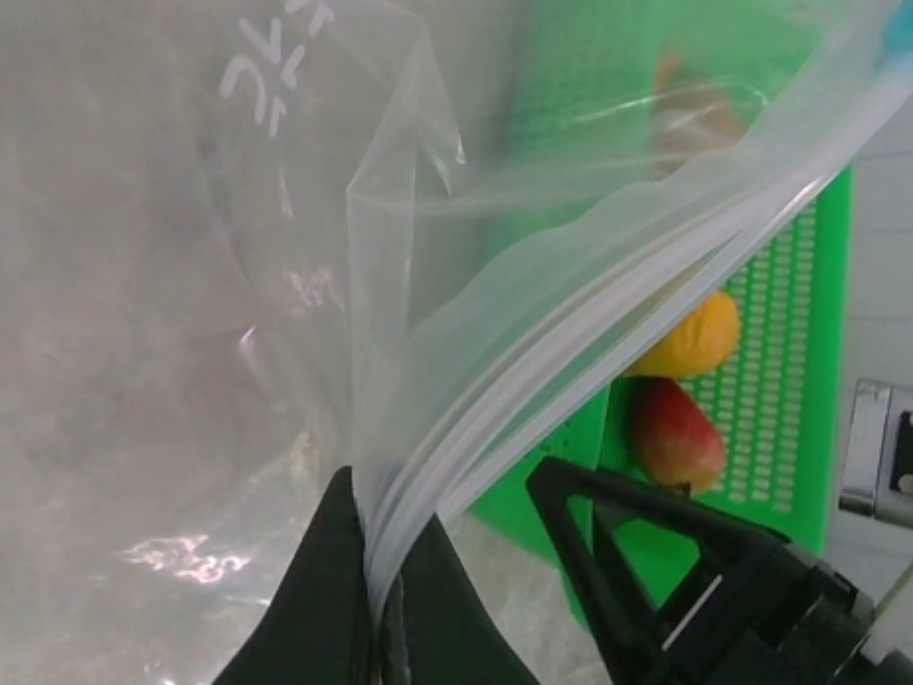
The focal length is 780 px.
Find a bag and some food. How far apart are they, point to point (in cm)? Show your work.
Bag: at (275, 125), depth ~ 31.0 cm
Food: at (674, 441), depth ~ 42.3 cm
Gap in the image plane ~ 25.8 cm
Depth gap = 42.3 - 31.0 = 11.3 cm
Distance = sqrt(gap in the image plane**2 + depth gap**2) = sqrt(25.8**2 + 11.3**2) = 28.2 cm
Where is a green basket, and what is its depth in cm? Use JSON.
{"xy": [771, 397], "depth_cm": 46.0}
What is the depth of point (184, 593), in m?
0.277
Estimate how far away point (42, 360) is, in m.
0.246
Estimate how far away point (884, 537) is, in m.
0.656
